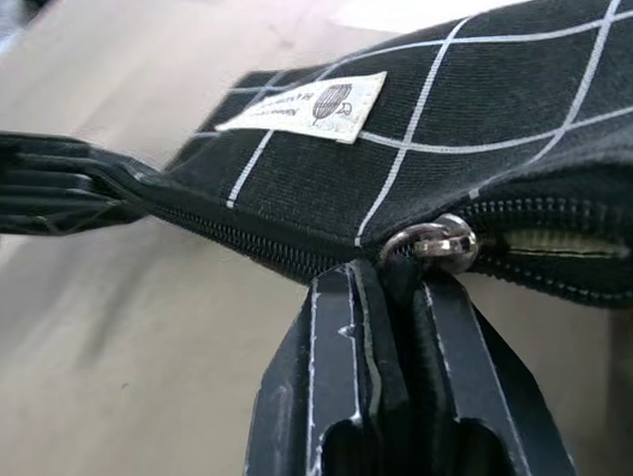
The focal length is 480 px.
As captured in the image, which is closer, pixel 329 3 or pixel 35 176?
pixel 35 176

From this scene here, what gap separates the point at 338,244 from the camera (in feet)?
0.35

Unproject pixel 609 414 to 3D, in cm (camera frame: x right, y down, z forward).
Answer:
(6.7, 4.1, 10.7)

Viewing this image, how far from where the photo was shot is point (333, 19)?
251 mm

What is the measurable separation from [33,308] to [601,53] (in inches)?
9.24

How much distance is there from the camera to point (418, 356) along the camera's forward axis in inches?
2.58

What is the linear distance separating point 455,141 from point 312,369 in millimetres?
70

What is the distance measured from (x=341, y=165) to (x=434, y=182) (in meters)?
0.03

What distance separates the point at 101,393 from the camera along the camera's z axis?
172mm

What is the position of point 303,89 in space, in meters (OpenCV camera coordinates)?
(-0.004, -0.047, 0.149)

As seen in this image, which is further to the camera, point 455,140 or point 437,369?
point 455,140

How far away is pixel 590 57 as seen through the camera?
3.97 inches

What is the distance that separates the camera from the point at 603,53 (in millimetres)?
100

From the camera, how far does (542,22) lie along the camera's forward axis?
115 mm

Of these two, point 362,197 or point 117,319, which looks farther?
point 117,319

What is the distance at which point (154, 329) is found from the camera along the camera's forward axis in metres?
0.18

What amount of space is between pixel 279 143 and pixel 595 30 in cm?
8.3

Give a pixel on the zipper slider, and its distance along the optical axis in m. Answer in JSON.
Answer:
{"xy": [436, 243], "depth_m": 0.076}
